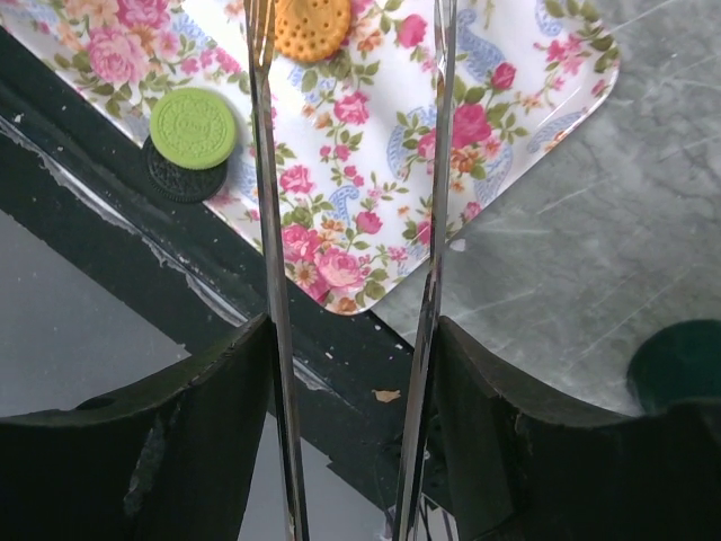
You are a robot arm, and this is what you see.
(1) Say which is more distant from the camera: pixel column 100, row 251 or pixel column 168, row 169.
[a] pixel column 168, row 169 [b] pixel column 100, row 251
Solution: [b]
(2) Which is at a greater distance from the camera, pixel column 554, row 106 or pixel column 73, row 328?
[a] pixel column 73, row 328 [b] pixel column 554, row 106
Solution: [a]
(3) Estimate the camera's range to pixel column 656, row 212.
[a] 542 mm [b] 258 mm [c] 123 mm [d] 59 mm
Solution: [b]
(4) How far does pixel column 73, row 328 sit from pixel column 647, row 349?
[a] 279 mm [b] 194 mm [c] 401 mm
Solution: [c]
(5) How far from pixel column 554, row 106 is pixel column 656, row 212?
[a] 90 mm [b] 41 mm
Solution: [a]
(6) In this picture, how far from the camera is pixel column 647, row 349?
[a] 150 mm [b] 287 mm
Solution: [b]
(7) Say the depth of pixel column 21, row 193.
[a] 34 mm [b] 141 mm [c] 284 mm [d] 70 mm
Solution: [c]
